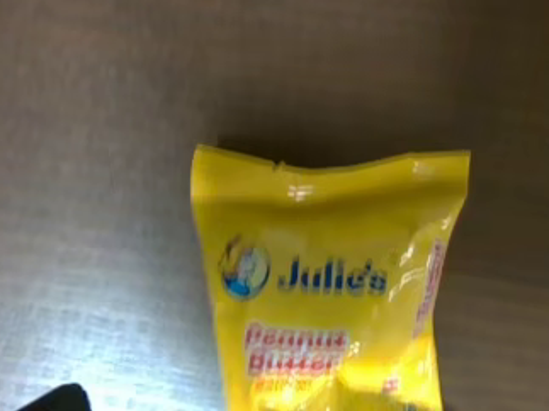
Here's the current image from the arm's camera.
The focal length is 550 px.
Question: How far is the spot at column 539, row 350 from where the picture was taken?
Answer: Approx. 145mm

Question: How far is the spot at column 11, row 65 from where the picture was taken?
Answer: Approx. 146mm

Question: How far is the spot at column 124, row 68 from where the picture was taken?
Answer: Approx. 146mm

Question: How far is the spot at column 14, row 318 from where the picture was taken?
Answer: Approx. 146mm

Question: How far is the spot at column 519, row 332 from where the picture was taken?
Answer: Approx. 145mm

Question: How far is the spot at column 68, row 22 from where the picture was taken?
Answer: Approx. 146mm

